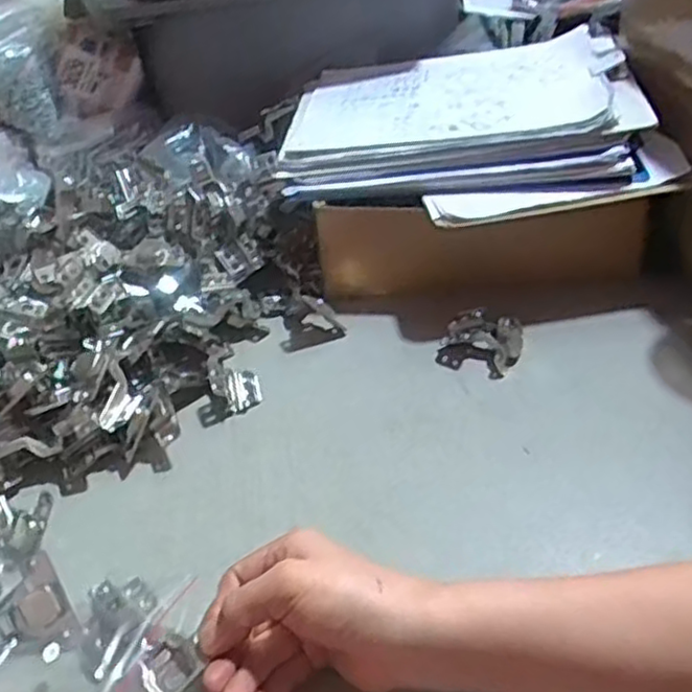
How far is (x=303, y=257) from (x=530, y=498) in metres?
0.34

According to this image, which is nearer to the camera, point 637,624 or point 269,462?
point 637,624

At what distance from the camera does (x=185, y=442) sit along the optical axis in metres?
0.59

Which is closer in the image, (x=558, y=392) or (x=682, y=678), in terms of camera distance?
(x=682, y=678)

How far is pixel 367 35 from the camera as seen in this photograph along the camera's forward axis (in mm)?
857

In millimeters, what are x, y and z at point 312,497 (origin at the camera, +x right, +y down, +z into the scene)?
(-24, 108, 542)

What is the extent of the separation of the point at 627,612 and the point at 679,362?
318mm

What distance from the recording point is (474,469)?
55.4 cm

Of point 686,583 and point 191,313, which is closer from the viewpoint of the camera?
point 686,583

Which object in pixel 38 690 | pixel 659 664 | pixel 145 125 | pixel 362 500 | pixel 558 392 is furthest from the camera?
pixel 145 125

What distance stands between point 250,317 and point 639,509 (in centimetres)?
37.8

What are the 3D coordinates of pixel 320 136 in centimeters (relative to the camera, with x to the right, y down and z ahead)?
(-2.4, -19.6, 70.7)

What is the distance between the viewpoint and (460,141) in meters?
0.65

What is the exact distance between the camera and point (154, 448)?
1.870ft

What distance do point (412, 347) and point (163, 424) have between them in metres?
0.22

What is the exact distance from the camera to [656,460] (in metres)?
0.53

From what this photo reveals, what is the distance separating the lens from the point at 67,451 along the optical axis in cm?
57.5

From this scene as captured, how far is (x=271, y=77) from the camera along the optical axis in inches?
35.35

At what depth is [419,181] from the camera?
65.8cm

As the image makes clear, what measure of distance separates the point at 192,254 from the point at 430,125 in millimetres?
247

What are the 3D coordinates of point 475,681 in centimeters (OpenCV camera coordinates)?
(6.4, 16.7, 38.0)

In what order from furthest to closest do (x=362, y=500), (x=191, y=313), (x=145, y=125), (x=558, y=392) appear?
(x=145, y=125) → (x=191, y=313) → (x=558, y=392) → (x=362, y=500)

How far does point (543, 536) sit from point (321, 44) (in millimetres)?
624
